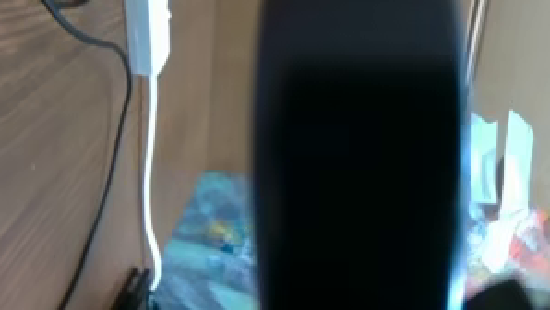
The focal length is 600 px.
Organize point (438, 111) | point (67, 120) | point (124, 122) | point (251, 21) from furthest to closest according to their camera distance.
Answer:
1. point (251, 21)
2. point (124, 122)
3. point (67, 120)
4. point (438, 111)

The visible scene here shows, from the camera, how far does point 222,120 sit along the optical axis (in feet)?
3.64

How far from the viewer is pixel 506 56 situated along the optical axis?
3.272 feet

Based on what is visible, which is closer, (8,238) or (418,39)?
(418,39)

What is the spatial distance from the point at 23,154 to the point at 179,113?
1.396ft

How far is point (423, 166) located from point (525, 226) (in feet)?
3.94

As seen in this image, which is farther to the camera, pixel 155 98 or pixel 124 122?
pixel 155 98

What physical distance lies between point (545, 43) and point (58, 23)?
0.83 meters

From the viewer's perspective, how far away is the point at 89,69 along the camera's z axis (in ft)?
1.65

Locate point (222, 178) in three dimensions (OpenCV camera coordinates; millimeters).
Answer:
(-95, 41, 1165)

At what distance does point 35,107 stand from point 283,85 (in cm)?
41.3

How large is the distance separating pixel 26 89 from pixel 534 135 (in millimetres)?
910

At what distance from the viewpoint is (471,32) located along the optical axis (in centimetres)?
98.5

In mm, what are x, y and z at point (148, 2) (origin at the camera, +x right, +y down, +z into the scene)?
(-115, -140, 556)

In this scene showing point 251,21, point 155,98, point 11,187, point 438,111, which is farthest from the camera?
point 251,21

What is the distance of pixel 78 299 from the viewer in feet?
1.82

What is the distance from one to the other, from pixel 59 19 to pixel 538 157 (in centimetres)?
91.6

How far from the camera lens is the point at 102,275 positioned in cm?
61.3

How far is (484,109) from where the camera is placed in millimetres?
1045

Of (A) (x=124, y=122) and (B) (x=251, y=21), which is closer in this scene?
(A) (x=124, y=122)

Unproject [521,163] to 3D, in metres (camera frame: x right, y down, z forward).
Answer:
(0.462, 0.017, 1.084)

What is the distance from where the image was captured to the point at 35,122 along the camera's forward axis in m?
0.43

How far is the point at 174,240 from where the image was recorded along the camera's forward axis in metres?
1.04
